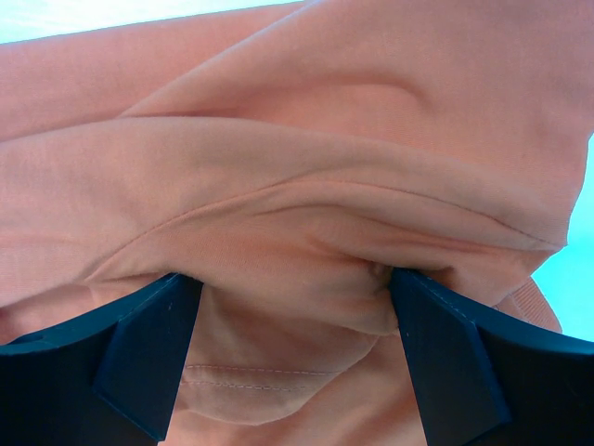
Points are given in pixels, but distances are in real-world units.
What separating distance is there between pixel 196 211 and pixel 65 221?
50 mm

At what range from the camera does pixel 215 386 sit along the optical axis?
0.143 metres

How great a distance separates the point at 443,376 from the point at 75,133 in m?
0.138

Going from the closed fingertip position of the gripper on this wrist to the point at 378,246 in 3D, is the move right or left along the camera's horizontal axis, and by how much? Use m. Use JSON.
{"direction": "right", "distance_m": 0.030}

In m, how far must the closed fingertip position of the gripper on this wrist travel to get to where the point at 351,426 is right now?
0.073

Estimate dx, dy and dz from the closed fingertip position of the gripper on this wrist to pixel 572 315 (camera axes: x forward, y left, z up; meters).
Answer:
(0.014, -0.126, -0.022)

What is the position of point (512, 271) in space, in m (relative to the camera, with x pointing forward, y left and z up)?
(0.131, -0.079, -0.018)

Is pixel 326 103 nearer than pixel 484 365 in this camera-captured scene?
No

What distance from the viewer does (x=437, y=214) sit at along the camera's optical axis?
0.121 m

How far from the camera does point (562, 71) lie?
12.3 centimetres

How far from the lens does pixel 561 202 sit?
0.413 feet

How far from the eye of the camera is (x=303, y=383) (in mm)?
144

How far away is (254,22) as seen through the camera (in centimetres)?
12.5

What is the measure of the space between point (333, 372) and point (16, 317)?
0.132 meters

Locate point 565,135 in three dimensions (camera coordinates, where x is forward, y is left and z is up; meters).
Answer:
(0.126, -0.095, 0.030)

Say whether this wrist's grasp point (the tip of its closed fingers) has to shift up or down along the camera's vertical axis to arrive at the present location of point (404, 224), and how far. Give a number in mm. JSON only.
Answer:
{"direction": "up", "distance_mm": 20}

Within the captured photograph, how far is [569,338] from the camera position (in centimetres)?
7.2

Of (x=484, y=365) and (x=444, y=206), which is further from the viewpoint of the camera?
(x=444, y=206)

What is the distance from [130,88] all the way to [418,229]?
112 mm

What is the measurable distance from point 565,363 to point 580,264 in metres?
0.142

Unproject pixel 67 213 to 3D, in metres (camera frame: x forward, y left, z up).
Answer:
(0.129, 0.081, 0.003)

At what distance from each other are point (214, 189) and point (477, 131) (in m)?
0.092

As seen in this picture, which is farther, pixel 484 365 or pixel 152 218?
pixel 152 218

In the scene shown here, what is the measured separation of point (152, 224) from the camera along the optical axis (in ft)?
0.413

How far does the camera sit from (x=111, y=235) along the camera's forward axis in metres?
0.129
